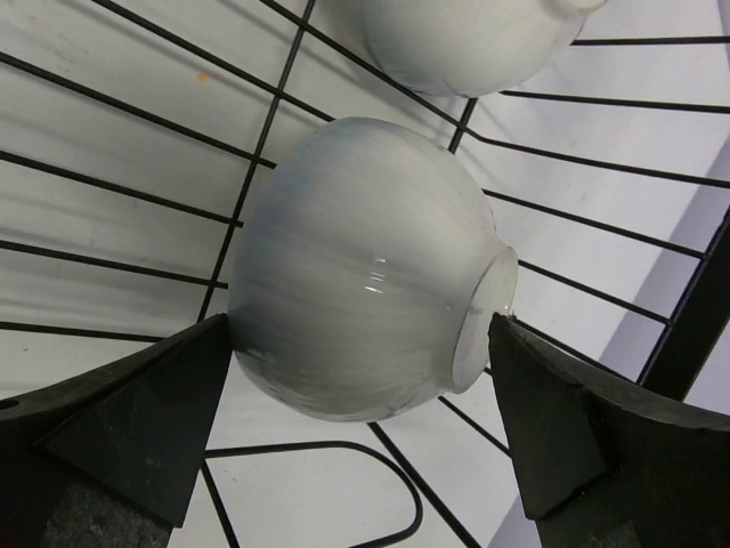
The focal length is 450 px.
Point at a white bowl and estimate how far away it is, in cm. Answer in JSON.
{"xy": [373, 276], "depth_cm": 11.5}
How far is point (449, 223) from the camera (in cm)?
12.2
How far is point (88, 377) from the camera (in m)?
0.09
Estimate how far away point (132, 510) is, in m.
0.09
